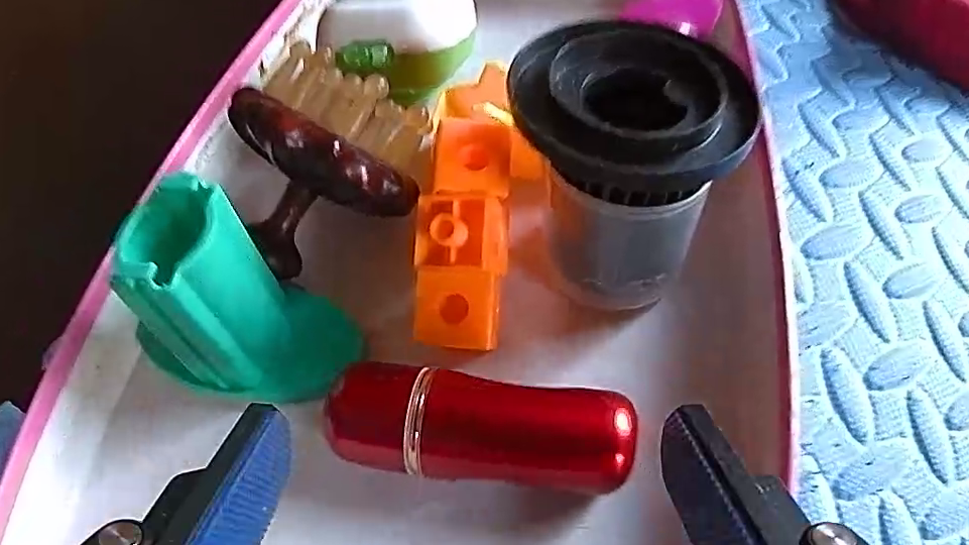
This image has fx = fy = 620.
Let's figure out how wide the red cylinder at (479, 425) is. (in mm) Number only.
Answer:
23
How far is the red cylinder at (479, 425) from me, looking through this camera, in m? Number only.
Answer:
0.13
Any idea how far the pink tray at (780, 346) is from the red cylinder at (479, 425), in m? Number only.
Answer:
0.07
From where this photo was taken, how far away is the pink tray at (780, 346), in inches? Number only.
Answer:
5
